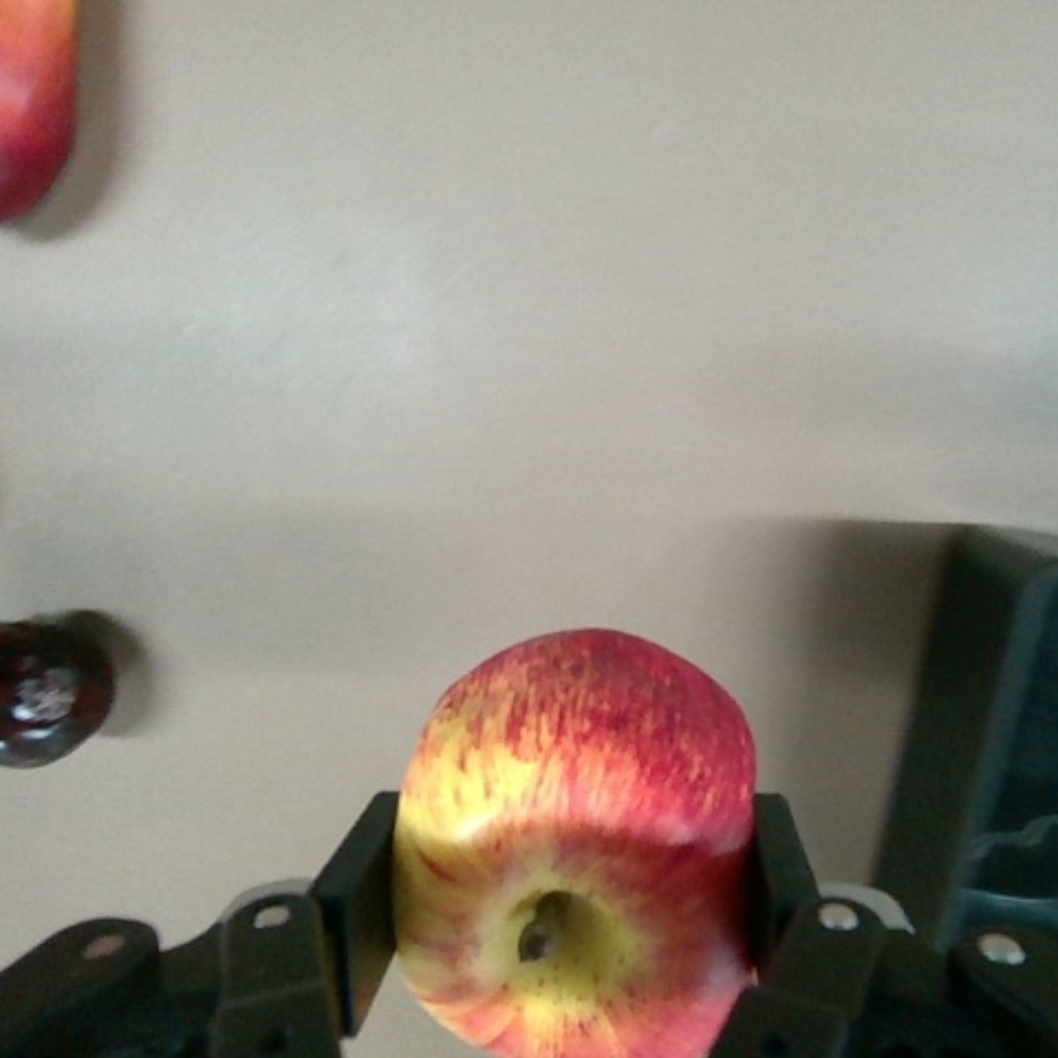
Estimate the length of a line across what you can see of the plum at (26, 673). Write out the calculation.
Physical size ≈ 6.1 cm
Edge pixels: (26, 620), (26, 768)
Apparent size = 768 - 620 = 148 px
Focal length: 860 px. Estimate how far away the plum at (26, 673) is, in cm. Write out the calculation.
Distance = focal length · physical size / apparent size = 860 · 6.1 / 148 = 35.4 cm
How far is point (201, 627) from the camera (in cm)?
38.3
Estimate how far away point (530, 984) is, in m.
0.140
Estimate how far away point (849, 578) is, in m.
0.367
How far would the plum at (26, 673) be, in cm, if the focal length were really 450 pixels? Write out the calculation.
Distance = focal length · physical size / apparent size = 450 · 6.1 / 148 = 18.5 cm
